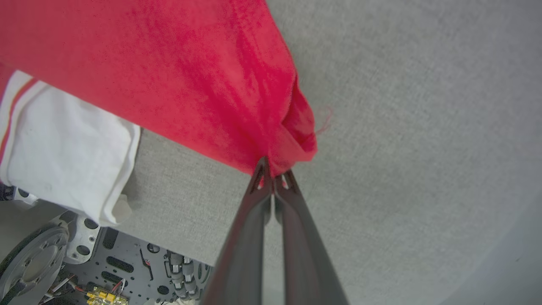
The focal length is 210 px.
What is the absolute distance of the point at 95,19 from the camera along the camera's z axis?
11.5cm

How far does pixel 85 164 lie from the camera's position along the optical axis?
13.5 cm

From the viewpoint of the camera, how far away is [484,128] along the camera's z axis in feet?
0.488

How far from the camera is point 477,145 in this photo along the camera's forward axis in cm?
15.0

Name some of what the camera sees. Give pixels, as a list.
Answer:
- round grey metal joint [34, 254]

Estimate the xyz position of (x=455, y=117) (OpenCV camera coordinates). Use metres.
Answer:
(0.134, -0.023, 0.145)

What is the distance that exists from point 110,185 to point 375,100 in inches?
7.44

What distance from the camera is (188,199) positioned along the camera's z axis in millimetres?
156

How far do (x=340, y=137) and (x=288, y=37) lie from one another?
0.073m

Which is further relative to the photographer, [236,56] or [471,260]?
[471,260]

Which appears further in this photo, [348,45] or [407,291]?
[407,291]

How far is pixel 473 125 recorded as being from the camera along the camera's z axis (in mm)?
148

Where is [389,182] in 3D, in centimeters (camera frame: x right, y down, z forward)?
(9.1, 2.5, 15.6)

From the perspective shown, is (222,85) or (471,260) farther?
(471,260)

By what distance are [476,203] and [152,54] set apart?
0.264 metres

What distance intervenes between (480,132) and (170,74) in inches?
8.78

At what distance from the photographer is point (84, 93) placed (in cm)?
12.8

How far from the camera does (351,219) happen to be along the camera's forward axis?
16.4 cm
